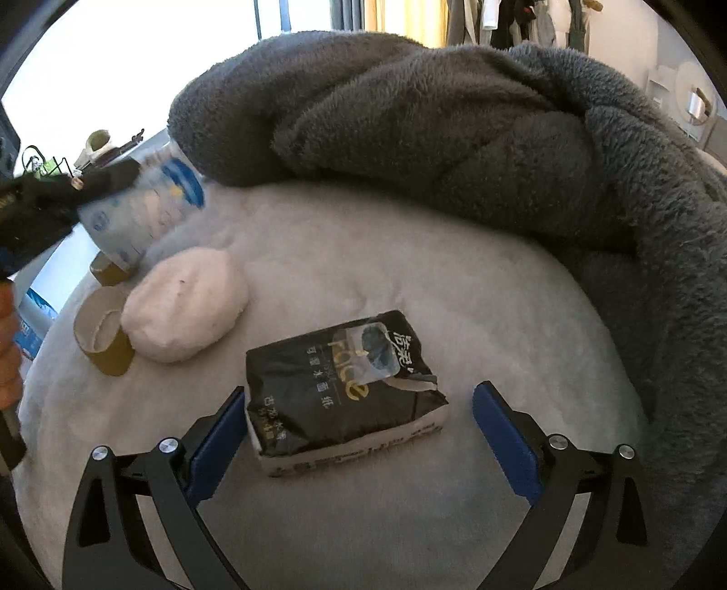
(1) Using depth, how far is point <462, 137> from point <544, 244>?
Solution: 105 mm
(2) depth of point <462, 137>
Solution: 138 mm
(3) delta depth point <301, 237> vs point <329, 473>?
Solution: 88 mm
